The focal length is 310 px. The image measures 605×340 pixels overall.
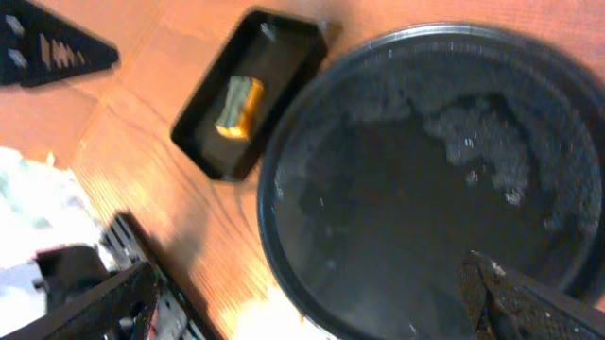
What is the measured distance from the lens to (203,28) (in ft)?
2.179

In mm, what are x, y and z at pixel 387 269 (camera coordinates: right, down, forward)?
(88, 102, 308)

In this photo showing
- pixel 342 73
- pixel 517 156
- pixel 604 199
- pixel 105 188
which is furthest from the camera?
pixel 105 188

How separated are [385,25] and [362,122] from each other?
0.146 metres

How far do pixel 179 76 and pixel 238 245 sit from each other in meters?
0.419

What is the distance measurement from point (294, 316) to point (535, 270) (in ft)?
0.784

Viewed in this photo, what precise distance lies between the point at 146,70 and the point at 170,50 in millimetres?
89

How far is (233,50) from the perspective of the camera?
0.530m

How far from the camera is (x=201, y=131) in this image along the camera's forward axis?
1.797ft

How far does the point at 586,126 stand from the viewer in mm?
256

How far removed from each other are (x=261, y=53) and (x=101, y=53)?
13.00 inches

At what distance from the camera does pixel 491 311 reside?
8.1 centimetres

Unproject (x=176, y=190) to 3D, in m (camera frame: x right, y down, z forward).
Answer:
(-0.217, 0.038, 0.538)

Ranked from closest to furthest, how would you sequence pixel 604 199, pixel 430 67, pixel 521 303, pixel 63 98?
1. pixel 521 303
2. pixel 604 199
3. pixel 430 67
4. pixel 63 98

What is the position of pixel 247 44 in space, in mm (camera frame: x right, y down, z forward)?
(-93, -218, 539)

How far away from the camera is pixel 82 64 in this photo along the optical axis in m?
0.228

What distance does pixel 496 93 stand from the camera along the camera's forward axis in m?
0.304

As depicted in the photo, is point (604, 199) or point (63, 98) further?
point (63, 98)

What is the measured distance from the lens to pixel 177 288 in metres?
0.450

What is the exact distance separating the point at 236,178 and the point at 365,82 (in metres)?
0.216

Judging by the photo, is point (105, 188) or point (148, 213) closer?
point (148, 213)

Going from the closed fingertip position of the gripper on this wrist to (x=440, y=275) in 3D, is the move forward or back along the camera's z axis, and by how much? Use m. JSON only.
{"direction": "forward", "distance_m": 0.187}

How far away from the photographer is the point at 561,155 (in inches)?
10.30

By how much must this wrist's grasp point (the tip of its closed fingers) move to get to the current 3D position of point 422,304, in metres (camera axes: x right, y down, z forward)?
(0.113, 0.091, 0.187)

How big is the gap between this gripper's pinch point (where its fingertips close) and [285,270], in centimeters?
28.1

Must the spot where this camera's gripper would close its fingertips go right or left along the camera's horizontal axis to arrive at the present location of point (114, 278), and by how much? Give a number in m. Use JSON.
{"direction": "left", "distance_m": 0.049}

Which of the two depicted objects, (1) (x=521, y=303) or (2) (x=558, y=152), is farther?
(2) (x=558, y=152)
